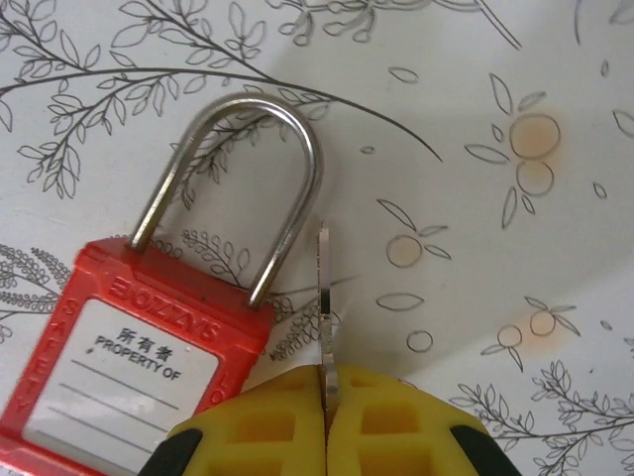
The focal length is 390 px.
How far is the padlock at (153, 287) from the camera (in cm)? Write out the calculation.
Actual span ≈ 3.9 cm
Edges: (80, 252), (267, 341)
Span in pixels = √((267 − 80)² + (341 − 252)²) = 207 px
Distance from the camera = focal length × actual span / span in pixels = 390 × 3.9 / 207 = 7.3 cm
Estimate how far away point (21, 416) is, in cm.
7.4
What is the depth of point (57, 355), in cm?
7.3
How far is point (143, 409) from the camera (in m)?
0.07
